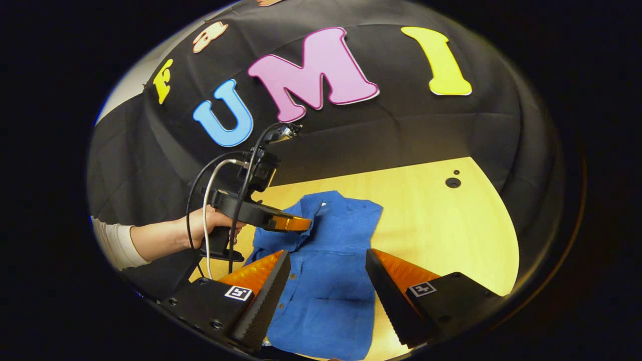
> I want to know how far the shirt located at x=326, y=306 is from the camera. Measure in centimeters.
~24.7 centimeters
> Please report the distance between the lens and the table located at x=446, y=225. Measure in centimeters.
~30.3 centimeters
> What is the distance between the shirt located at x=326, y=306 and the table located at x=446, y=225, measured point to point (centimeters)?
~35.5 centimeters
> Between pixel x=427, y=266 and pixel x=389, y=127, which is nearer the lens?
Pixel x=427, y=266
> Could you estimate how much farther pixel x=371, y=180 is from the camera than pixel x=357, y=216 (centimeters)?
~13.2 centimeters
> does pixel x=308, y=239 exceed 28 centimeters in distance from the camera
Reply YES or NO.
YES
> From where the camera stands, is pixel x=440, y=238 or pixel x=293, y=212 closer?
Pixel x=440, y=238
